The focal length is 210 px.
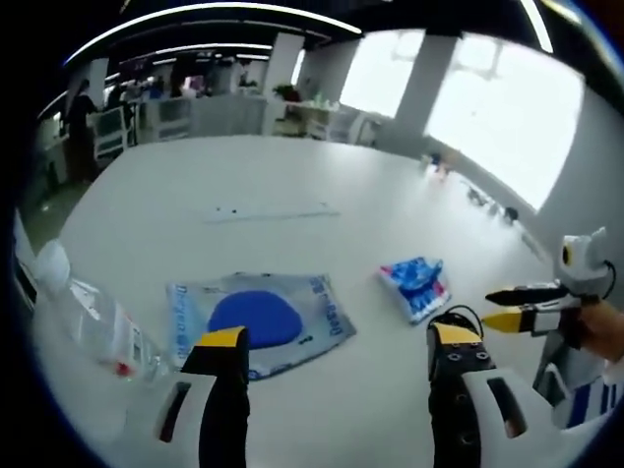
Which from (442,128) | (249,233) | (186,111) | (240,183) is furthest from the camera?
(442,128)

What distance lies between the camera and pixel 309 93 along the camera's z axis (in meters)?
4.56

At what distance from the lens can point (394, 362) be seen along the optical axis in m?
0.21

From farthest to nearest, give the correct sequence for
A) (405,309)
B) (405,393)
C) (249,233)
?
(249,233) → (405,309) → (405,393)

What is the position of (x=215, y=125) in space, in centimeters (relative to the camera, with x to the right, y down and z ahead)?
(-55.4, -60.4, 96.4)

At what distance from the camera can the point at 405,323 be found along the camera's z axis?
0.26 meters

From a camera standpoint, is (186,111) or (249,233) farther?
(186,111)

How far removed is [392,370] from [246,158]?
0.65 metres

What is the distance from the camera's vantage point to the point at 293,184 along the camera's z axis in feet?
1.72

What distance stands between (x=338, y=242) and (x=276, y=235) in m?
0.11

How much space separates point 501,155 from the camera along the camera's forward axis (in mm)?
1376

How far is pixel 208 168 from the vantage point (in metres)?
0.52

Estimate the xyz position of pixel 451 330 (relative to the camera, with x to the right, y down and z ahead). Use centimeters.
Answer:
(7.2, 5.1, 8.4)

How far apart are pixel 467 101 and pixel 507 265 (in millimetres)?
2288

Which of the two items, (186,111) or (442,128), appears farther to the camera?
(442,128)

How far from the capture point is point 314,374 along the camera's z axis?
0.19 metres

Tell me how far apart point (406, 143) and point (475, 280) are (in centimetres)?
271.0

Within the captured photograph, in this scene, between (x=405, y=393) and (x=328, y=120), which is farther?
(x=328, y=120)

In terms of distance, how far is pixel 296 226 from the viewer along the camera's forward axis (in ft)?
1.28

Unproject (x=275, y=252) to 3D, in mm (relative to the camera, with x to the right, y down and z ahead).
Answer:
(-59, 29, 329)

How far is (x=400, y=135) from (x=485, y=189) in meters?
1.47

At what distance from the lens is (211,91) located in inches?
71.55

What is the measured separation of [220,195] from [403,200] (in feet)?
1.70
